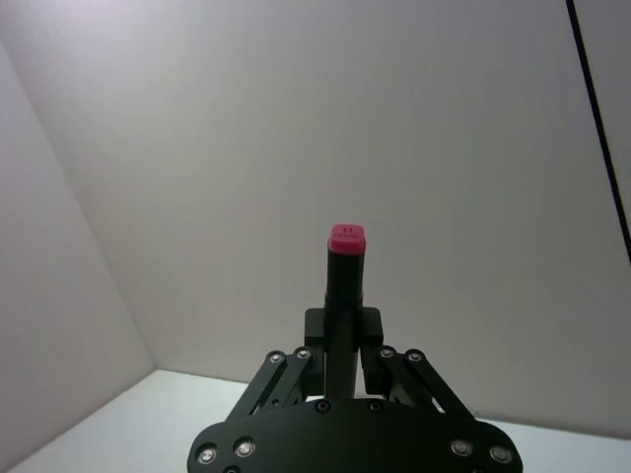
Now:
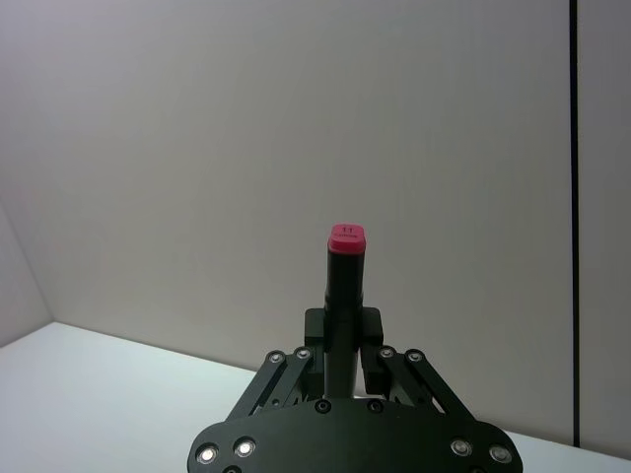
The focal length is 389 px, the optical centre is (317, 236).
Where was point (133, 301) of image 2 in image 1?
[221, 342]
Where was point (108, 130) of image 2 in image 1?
[190, 197]
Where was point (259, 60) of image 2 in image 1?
[310, 123]
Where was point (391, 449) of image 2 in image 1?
on the gripper
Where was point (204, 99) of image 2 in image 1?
[267, 160]
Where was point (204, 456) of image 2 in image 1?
on the gripper
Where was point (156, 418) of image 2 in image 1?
hidden
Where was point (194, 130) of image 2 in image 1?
[261, 187]
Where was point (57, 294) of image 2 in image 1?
[155, 343]
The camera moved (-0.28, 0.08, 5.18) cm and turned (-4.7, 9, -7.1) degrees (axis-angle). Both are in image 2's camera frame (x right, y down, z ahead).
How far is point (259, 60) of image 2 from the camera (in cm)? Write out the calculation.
Same point in image 1: (310, 123)
Lens distortion: small
Without the rotation = (310, 123) rotated by (4.7, -9, 7.1) degrees = (264, 82)
Shift in y = 82 - 60 = 22 px
Pixels from centre = 82 - 236 = -154 px
Depth = (focal length * move down - pixels from centre * move ahead) / shift = (389 * 0.08 - (-154) * 5.18) / 22 = (31.12 - (-797.72)) / 22 = 828.84 / 22 = 37.7 cm
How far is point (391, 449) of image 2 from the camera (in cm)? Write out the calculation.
Same point in image 1: it moves with the camera, so can't triangulate
Depth: about 10.3 cm
